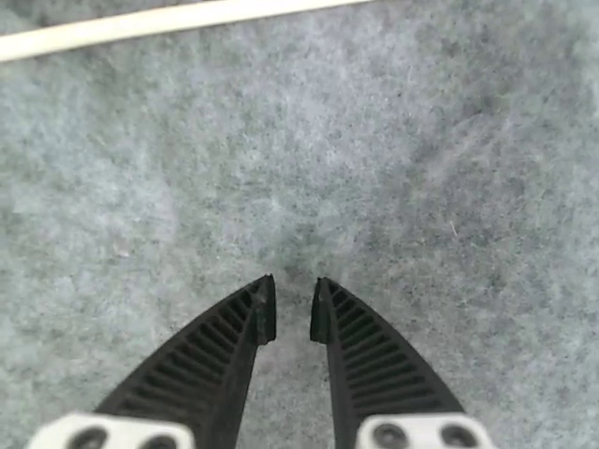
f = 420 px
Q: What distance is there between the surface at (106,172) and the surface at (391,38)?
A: approx. 3.7 inches
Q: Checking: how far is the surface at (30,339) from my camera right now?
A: approx. 4.9 inches
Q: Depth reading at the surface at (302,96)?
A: approx. 5.0 inches
